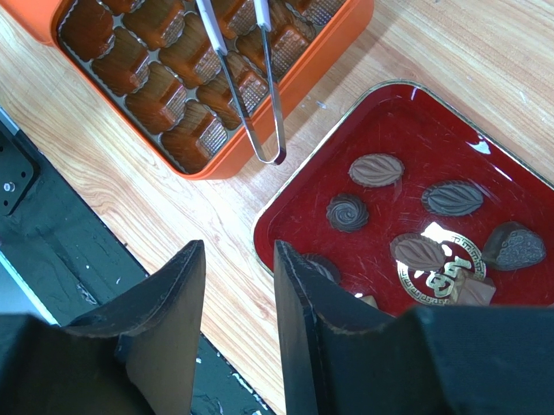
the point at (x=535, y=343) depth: 0.03 m
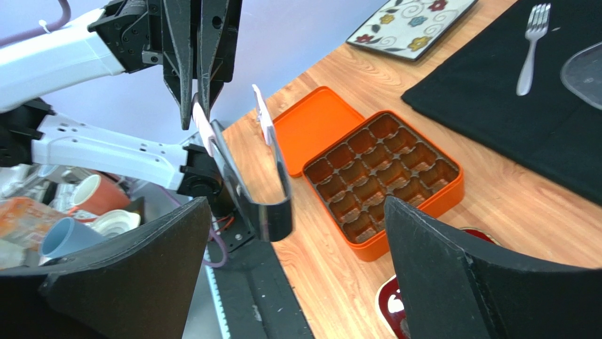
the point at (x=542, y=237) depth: 0.36 m
